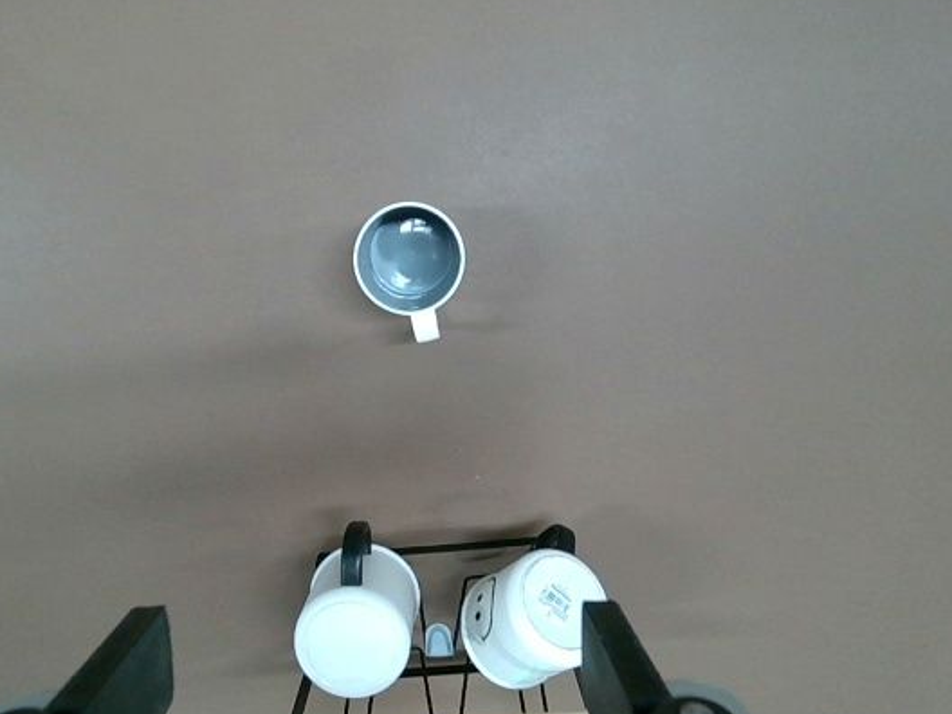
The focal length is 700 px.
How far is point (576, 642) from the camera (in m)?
0.494
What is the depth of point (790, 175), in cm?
58.8
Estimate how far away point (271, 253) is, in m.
0.610
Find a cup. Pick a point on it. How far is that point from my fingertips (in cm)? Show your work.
Where the fingertips would meet: at (376, 615), depth ≈ 16.4 cm
Cup: at (408, 249), depth ≈ 57.0 cm
Ahead = object depth - fingertip depth = 57.0 - 16.4 = 40.6 cm
Right of the fingertips ≈ -0.1 cm
Down from the fingertips ≈ -15.1 cm
Straight-line distance = √(ahead² + right² + down²) = √(40.6² + (-0.1)² + (-15.1)²) = 43.3 cm
